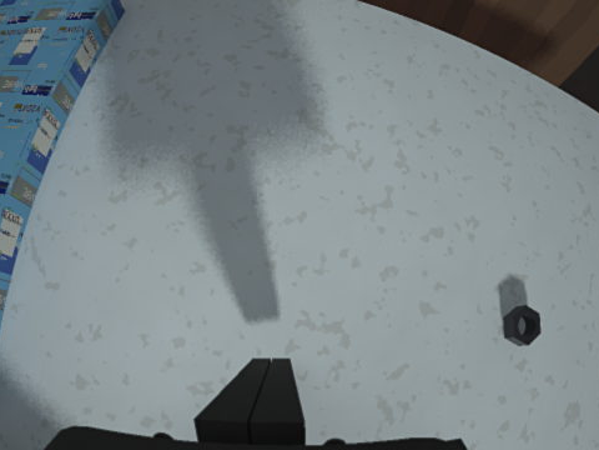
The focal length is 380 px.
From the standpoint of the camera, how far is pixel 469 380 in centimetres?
14.3

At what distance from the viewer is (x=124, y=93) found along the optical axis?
0.562 feet

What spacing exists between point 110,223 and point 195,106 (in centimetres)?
6.8

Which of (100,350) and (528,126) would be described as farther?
(528,126)

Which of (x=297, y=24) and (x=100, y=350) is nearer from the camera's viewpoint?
(x=100, y=350)

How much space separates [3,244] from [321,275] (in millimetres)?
144

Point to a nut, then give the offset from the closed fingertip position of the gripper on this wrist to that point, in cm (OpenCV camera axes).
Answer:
[529,325], offset (11.6, -0.4, 1.6)

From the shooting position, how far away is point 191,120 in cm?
16.8

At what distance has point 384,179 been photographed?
166 millimetres

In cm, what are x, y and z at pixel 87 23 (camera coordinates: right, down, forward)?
(-11.3, -10.7, 15.9)

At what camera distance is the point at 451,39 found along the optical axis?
196 mm

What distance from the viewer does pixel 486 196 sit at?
168 millimetres

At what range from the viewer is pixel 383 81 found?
0.182 meters

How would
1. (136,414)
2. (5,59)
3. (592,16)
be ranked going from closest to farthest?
(136,414) → (5,59) → (592,16)

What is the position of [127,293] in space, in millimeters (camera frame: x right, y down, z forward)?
(-72, 28, 144)

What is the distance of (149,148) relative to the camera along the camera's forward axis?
0.536 ft

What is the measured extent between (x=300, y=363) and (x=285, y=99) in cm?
11.9

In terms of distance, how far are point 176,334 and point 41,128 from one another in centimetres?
11.6
